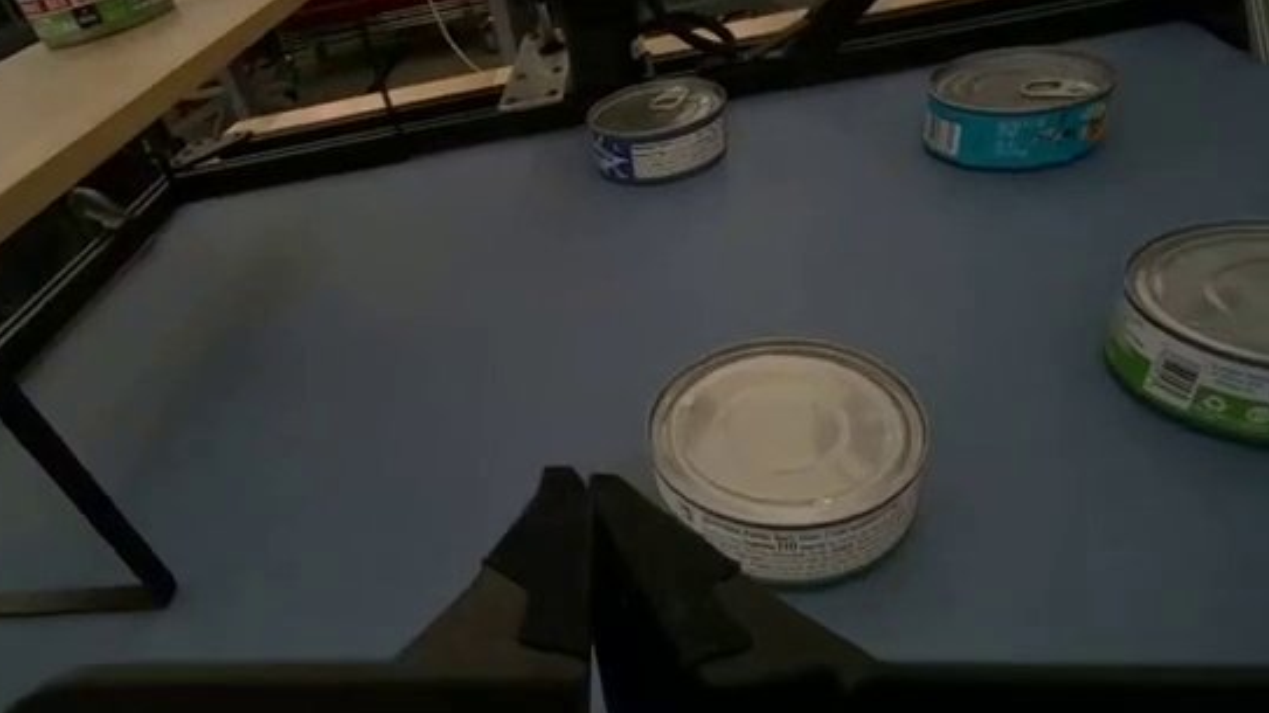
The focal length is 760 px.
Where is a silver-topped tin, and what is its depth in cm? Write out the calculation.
Location: (788, 454)
Endpoints: (653, 461), (924, 461)
Size in the image = 924 - 653 = 271 px
Physical size ~ 7.9 cm
Depth = focal length * physical size / size in the image = 760 * 7.9 / 271 = 22.2 cm
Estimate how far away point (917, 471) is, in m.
0.218
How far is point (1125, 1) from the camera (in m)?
0.479
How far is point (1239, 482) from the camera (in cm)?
22.6
